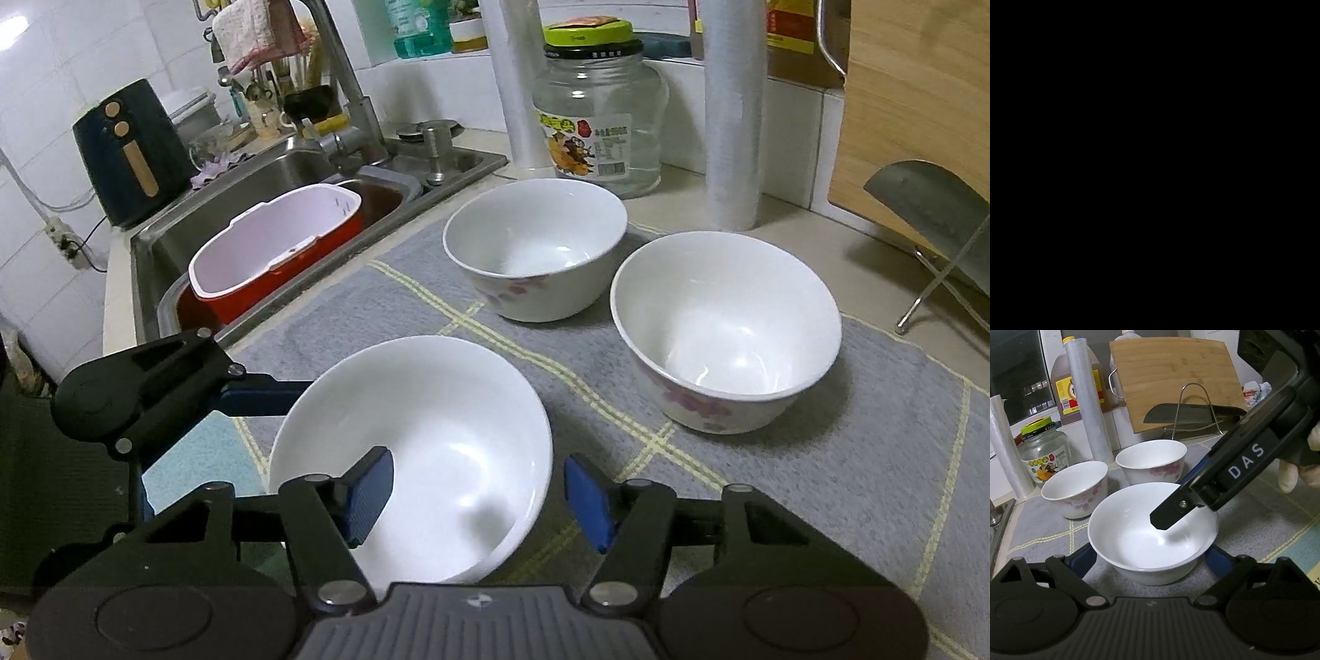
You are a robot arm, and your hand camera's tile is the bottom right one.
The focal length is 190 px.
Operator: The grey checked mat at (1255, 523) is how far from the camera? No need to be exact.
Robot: about 21 centimetres
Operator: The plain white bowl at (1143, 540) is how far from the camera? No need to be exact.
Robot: about 19 centimetres
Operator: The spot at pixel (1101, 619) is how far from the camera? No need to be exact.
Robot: about 5 centimetres
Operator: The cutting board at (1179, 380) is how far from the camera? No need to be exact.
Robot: about 41 centimetres
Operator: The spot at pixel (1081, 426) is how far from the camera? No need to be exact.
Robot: about 43 centimetres
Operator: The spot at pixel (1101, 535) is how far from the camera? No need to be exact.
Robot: about 16 centimetres
